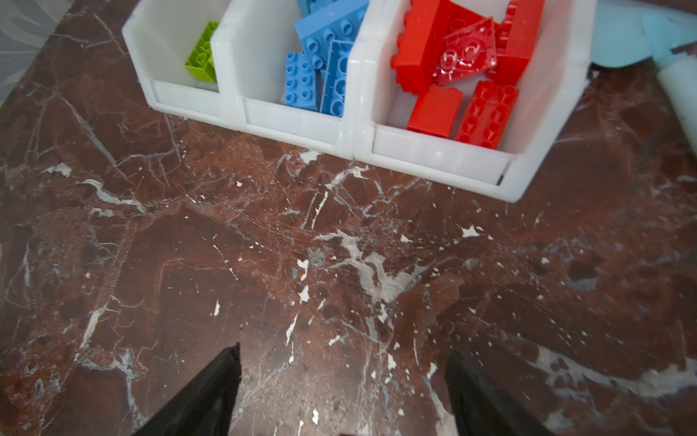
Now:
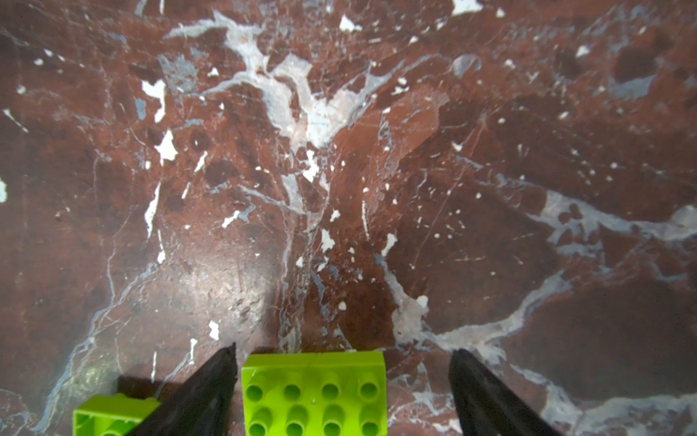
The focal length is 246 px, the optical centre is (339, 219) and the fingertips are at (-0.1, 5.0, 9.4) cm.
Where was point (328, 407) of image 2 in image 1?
out of view
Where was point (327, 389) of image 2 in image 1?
out of view
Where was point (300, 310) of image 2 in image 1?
[372, 410]
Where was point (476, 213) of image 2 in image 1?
[489, 356]
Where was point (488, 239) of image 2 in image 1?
[501, 376]
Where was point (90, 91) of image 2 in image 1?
[272, 262]
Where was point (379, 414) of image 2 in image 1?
out of view
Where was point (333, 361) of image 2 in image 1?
out of view
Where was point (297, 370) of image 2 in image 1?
out of view
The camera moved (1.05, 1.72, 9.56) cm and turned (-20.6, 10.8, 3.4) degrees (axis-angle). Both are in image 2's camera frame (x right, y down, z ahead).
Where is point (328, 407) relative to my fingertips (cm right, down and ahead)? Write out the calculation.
Same point in image 1: out of view, so can't triangulate
Depth ≈ 10.7 cm
Right of the camera ≈ -0.5 cm
Down from the camera ≈ 7.6 cm
From the fingertips = (right, down, depth) − fingertips = (-0.5, 7.6, 10.7) − (-0.1, 5.0, 9.4) = (-0.4, 2.6, 1.3) cm
Would the fingertips close on that exact spot? no
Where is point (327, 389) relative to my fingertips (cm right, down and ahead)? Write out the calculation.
Same point in image 1: out of view, so can't triangulate
Depth ≈ 10.6 cm
Right of the camera ≈ -0.5 cm
Down from the camera ≈ 6.9 cm
From the fingertips = (right, down, depth) − fingertips = (-0.5, 6.9, 10.6) − (-0.1, 5.0, 9.4) = (-0.4, 1.9, 1.2) cm
Would the fingertips close on that exact spot? no
